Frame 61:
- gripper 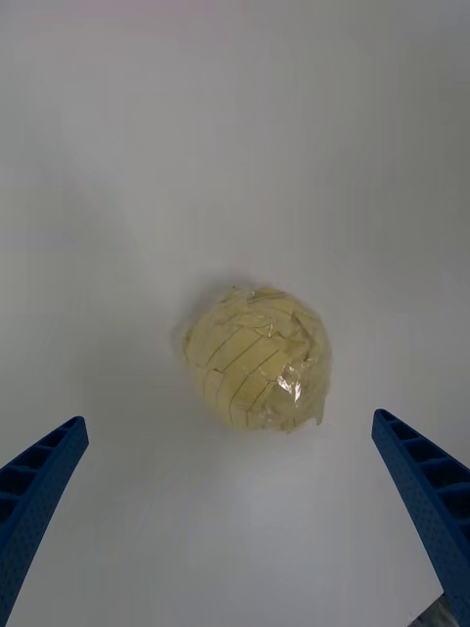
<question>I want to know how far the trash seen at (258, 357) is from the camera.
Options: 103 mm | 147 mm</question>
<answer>147 mm</answer>
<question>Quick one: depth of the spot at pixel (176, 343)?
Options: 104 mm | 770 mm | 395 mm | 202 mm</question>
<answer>202 mm</answer>
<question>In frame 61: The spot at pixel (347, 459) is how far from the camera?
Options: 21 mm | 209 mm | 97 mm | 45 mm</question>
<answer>209 mm</answer>
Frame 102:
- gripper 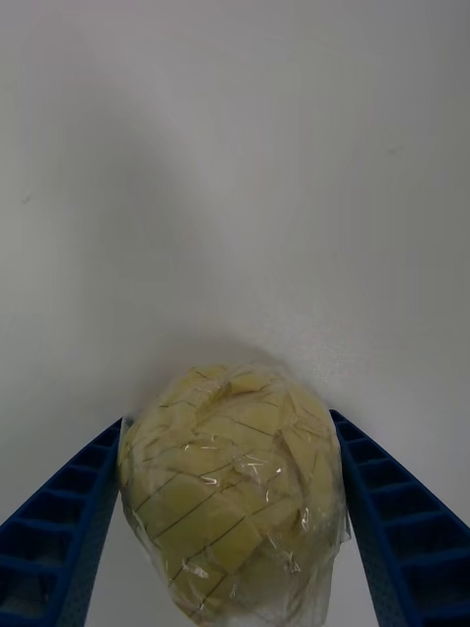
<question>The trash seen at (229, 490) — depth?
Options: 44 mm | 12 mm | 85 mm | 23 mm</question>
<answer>85 mm</answer>
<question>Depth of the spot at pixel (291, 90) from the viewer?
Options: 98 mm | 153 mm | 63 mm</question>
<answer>153 mm</answer>
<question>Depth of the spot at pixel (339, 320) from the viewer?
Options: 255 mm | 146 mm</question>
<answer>146 mm</answer>
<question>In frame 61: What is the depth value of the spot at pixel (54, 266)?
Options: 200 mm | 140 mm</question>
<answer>200 mm</answer>
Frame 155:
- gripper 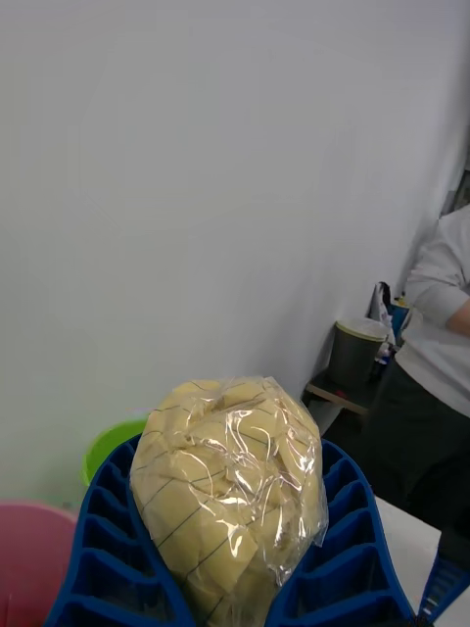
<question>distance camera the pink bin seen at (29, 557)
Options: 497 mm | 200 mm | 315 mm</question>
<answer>315 mm</answer>
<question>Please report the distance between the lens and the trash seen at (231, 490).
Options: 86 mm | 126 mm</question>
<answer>86 mm</answer>
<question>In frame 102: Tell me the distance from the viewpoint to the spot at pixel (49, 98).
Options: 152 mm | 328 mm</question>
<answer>152 mm</answer>
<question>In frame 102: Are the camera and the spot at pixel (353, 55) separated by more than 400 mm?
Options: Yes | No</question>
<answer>No</answer>
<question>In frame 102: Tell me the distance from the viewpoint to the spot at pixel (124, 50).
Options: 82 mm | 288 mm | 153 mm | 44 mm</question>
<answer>153 mm</answer>
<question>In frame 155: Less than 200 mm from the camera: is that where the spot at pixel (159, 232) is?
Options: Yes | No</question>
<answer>No</answer>
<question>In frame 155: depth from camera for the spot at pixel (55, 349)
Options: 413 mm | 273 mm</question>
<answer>413 mm</answer>
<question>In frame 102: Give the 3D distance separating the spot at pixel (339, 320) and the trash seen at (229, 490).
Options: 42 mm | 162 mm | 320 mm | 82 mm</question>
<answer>82 mm</answer>
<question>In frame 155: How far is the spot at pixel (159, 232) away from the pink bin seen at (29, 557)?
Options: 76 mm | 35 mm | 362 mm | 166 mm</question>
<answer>362 mm</answer>
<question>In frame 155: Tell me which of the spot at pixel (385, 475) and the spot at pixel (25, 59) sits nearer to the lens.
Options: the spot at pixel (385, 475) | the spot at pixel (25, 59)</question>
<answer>the spot at pixel (25, 59)</answer>
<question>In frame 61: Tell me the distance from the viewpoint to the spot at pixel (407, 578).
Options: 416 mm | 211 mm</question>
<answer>211 mm</answer>
